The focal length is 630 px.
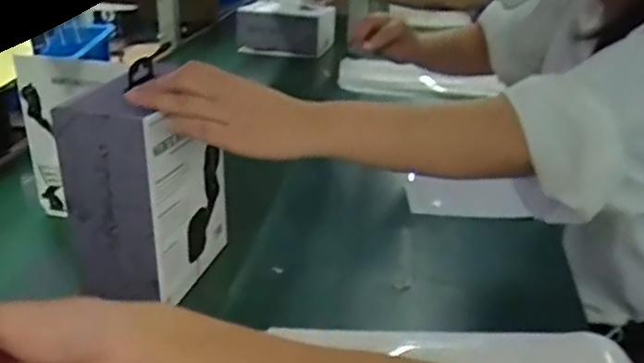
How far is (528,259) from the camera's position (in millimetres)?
662

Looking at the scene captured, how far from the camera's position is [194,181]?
2.003 ft

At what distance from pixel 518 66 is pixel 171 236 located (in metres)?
0.731

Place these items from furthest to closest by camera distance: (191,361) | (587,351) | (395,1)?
(395,1)
(587,351)
(191,361)

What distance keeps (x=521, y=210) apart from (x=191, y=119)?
0.382 meters

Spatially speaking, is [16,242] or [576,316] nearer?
[576,316]

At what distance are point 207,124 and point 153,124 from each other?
0.043 meters

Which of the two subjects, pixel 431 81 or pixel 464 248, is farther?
pixel 431 81

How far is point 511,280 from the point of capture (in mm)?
678

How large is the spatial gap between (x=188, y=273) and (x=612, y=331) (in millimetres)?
648

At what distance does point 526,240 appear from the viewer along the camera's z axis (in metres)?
0.657

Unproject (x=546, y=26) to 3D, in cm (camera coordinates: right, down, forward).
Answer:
(34.0, -23.5, 96.3)

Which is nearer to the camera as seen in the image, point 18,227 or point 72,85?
point 72,85

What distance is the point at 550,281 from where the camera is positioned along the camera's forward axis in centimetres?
65.5

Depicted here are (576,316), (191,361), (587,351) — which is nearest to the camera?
(191,361)

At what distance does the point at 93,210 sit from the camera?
1.827ft

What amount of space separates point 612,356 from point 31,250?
0.672 m

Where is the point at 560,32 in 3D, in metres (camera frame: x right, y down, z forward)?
(0.349, -0.218, 0.931)

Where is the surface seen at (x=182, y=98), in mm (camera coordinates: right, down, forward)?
(-114, -68, 519)

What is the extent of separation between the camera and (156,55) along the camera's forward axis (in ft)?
4.882

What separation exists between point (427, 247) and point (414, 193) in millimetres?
80

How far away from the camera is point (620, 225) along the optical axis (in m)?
0.769

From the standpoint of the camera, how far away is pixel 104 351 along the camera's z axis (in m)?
0.351
